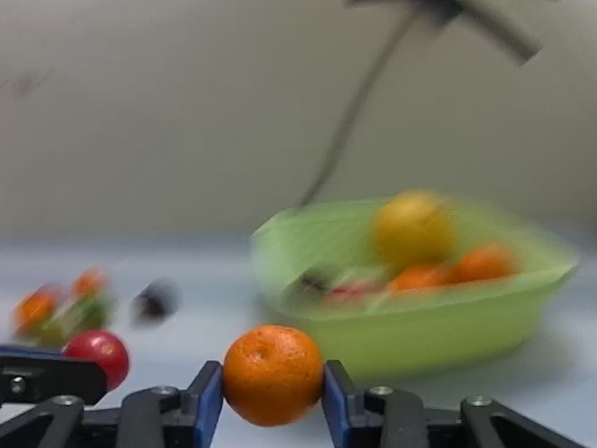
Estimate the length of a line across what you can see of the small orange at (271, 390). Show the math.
True size: about 3.2 cm
Edges: (270, 427), (275, 325)
Size in the image = sqrt((275 - 270)^2 + (427 - 325)^2) = 102 px
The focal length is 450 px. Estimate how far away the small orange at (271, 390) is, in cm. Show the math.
Depth = focal length * true size / size in the image = 450 * 3.2 / 102 = 14.1 cm
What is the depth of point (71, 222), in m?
0.57
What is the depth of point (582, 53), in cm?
36.3
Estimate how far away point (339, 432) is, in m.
0.10
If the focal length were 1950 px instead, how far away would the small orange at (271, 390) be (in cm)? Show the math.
Depth = focal length * true size / size in the image = 1950 * 3.2 / 102 = 61.2 cm
